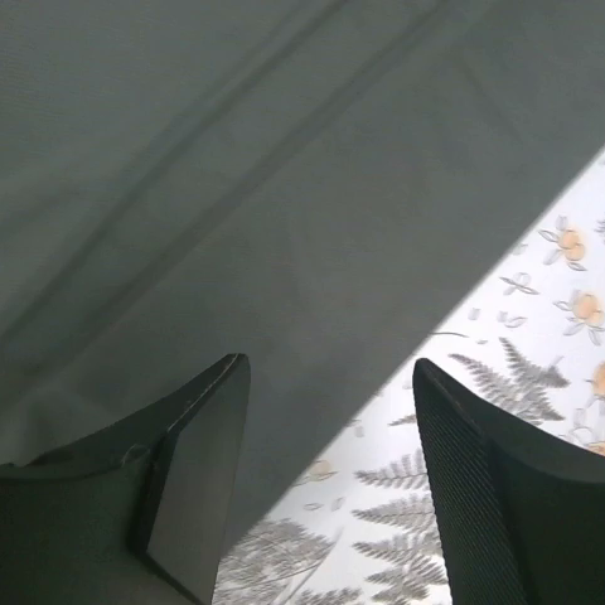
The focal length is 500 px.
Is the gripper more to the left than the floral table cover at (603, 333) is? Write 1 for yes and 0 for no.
1
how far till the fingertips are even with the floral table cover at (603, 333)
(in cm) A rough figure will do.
Approx. 7 centimetres.
